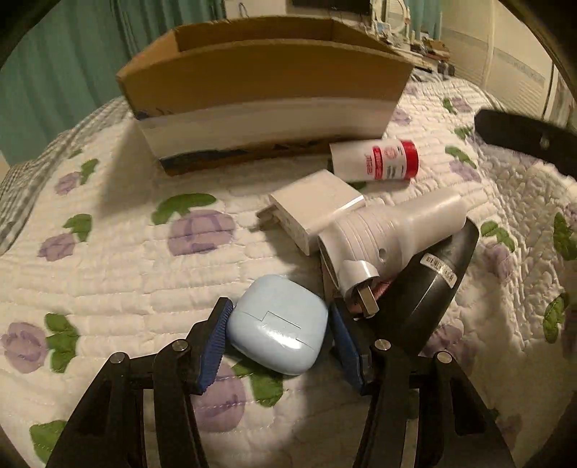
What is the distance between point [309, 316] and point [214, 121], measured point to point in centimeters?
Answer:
13.8
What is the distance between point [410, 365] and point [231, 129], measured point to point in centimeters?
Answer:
17.2
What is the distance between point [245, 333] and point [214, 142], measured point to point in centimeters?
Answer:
13.5
